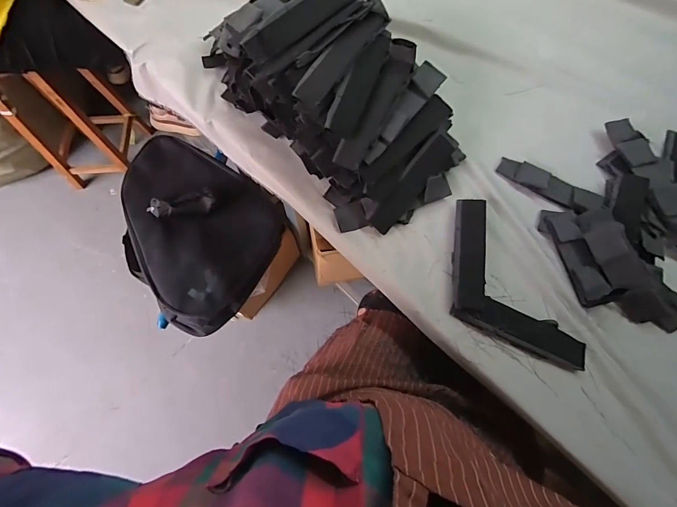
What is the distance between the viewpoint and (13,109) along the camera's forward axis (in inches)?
41.61

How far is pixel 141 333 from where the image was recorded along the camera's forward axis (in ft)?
4.005

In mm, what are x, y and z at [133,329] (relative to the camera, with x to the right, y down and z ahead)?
(-716, 264, 1220)

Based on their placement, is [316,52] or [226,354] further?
[226,354]

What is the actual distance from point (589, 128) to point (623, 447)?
20.77 inches

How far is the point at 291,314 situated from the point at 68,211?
1.002 m

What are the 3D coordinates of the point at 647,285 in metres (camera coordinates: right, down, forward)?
(0.456, 0.047, 0.524)

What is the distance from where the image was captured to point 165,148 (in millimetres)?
935

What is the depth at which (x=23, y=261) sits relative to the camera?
1.349 metres

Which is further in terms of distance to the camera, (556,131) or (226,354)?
(226,354)

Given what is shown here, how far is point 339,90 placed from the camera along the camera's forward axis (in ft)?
1.645

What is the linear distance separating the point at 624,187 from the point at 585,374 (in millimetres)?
317

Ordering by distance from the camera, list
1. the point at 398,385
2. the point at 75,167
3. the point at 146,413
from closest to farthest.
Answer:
the point at 398,385, the point at 146,413, the point at 75,167

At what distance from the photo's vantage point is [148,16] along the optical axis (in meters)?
0.744

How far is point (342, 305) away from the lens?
1302mm

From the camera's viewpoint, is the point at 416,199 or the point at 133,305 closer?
the point at 416,199

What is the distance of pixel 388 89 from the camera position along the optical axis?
0.526 m

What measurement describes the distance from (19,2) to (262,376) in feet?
4.038

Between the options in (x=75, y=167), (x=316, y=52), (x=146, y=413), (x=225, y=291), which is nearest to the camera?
(x=316, y=52)

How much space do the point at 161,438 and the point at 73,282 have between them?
67.2cm

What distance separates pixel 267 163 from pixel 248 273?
0.384m

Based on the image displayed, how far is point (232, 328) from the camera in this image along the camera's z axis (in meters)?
1.286

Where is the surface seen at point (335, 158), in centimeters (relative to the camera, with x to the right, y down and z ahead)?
(-0.4, -14.7, 53.2)
